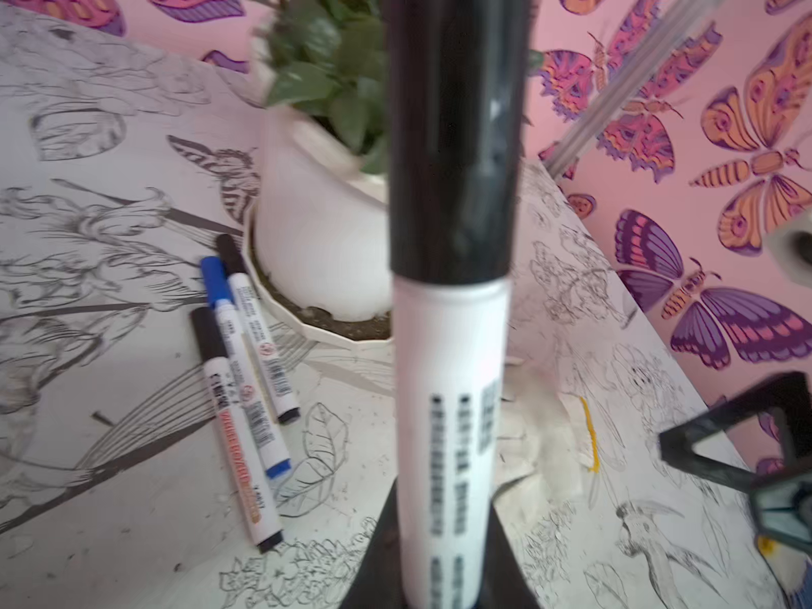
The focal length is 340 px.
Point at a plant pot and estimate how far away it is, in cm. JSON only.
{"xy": [318, 226], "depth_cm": 19.7}
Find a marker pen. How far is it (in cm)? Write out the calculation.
Position in the image: (243, 460)
Edges: (196, 309), (271, 548)
Apparent size = sqrt((271 - 196)**2 + (548 - 309)**2) = 250 px
Actual size ~ 13.6 cm
Distance = focal length * actual size / apparent size = 340 * 13.6 / 250 = 18.5 cm
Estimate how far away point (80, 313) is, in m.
0.193
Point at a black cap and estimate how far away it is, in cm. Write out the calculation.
Position in the image: (202, 315)
Edges: (201, 307), (214, 357)
Apparent size = sqrt((214 - 201)**2 + (357 - 307)**2) = 52 px
Actual size ~ 3.3 cm
Distance = focal length * actual size / apparent size = 340 * 3.3 / 52 = 21.6 cm
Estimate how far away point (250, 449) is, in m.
0.189
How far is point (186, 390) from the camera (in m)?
0.199
